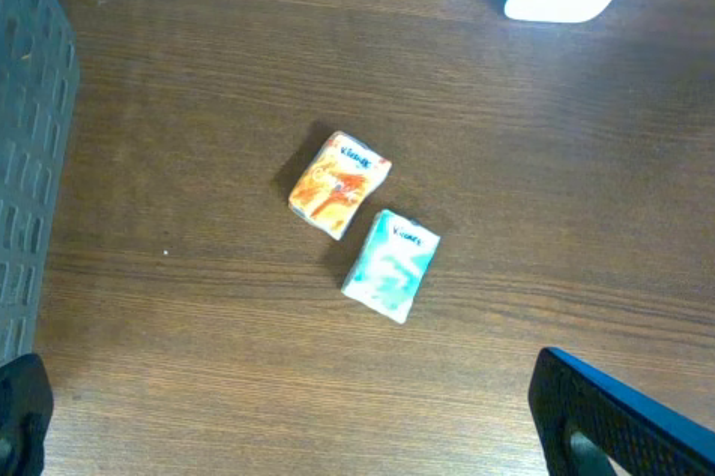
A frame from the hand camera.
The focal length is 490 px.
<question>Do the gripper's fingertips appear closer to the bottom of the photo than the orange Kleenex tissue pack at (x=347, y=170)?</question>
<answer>yes</answer>
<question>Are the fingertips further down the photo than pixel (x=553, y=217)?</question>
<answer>yes</answer>
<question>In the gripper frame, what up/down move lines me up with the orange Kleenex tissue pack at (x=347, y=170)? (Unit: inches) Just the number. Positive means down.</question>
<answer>3.0</answer>
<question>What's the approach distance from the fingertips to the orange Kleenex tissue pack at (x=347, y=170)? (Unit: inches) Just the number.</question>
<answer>11.9</answer>
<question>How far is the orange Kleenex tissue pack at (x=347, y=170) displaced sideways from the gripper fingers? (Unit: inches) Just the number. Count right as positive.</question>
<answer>1.7</answer>
